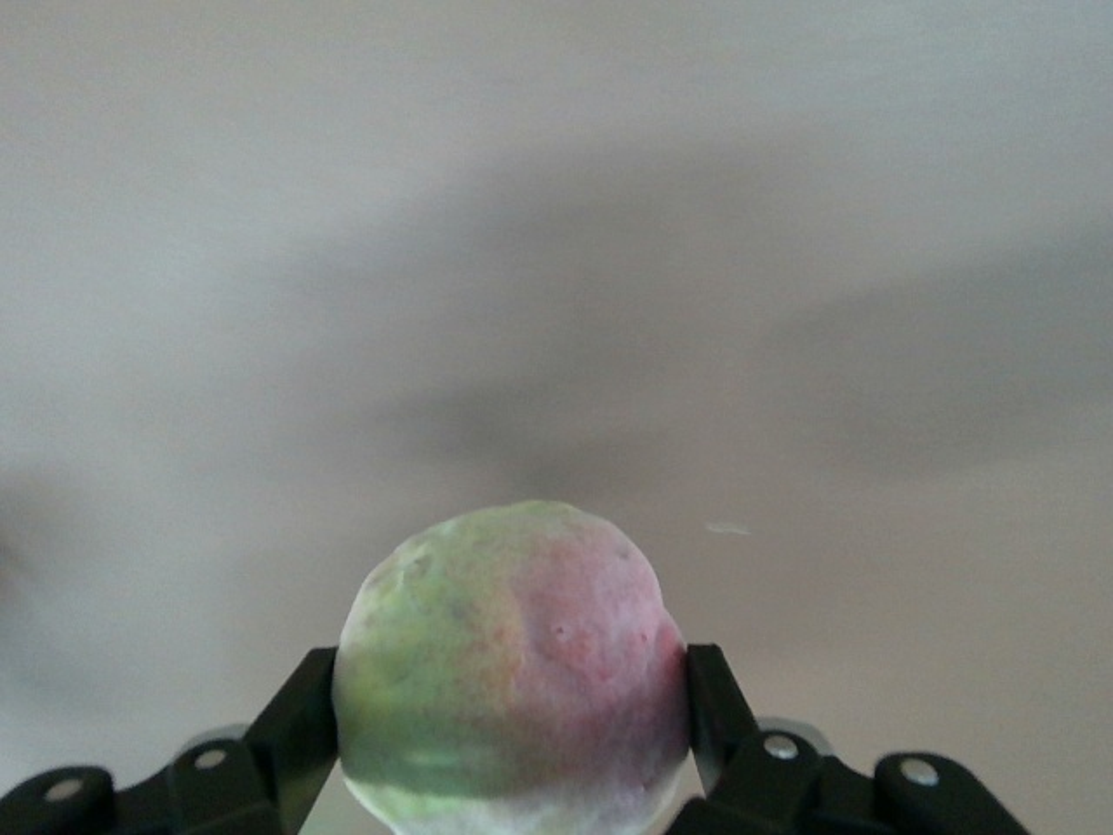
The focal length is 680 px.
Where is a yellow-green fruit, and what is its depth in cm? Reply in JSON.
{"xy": [508, 679], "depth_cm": 11.1}
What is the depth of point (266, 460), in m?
0.37
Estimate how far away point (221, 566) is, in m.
0.42
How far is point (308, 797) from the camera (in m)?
0.13
